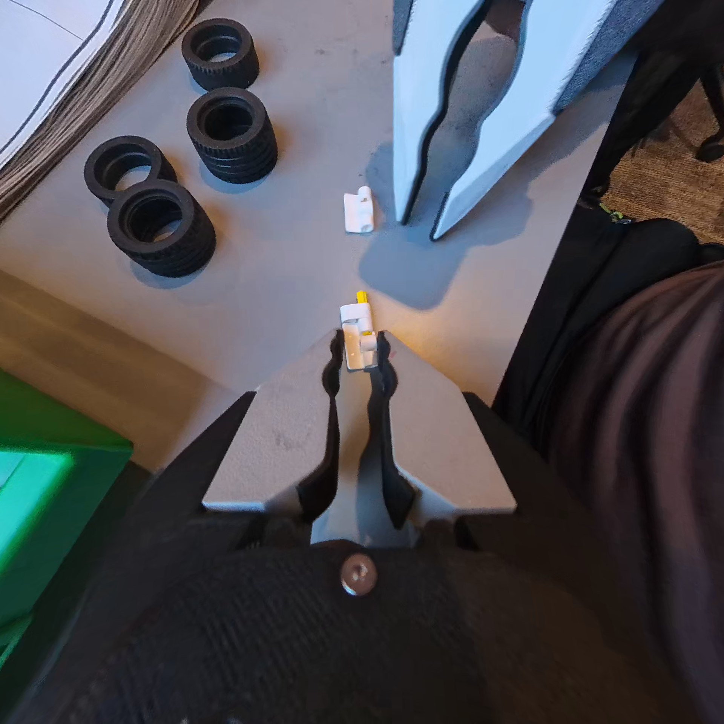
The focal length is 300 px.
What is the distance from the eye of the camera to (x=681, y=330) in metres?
0.176

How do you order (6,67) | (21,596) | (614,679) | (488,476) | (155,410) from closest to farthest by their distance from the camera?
(614,679)
(488,476)
(21,596)
(155,410)
(6,67)

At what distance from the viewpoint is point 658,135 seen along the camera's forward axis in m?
1.014

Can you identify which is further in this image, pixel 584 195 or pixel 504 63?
pixel 584 195

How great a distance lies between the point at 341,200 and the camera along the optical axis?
17.4 cm

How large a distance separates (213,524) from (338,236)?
0.150m

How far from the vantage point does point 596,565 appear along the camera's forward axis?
0.054m

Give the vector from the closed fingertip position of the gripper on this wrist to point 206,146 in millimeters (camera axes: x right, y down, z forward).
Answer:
(-79, -95, 3)

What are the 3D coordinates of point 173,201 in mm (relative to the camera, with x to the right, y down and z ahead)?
(-94, -81, 152)

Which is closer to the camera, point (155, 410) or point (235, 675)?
point (235, 675)

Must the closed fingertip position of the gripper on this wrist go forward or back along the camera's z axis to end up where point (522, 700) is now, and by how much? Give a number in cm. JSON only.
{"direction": "back", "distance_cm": 11.4}

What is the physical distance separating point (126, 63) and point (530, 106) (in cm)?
23.5

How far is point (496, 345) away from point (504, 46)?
8.08 inches

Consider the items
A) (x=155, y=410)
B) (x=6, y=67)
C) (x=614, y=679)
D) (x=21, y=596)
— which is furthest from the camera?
(x=6, y=67)

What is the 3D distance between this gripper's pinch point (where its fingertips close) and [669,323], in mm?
188

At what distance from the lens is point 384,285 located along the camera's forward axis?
0.162 meters

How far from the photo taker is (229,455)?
2.93 inches

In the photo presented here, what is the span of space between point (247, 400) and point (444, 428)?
0.190ft

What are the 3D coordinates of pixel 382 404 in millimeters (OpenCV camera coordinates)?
(10, 21, 148)

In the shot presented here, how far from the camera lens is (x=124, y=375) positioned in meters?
0.151

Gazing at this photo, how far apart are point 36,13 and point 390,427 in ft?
0.993

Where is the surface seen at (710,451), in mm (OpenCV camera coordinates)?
(162, 42, 141)

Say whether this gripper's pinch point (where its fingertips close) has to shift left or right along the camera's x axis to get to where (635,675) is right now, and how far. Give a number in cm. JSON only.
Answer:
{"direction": "right", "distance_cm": 3.8}

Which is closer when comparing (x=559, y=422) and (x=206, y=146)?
(x=206, y=146)

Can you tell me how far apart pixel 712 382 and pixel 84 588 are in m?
0.305

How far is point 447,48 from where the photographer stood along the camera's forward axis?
117 millimetres

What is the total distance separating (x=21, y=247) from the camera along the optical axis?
6.59 inches
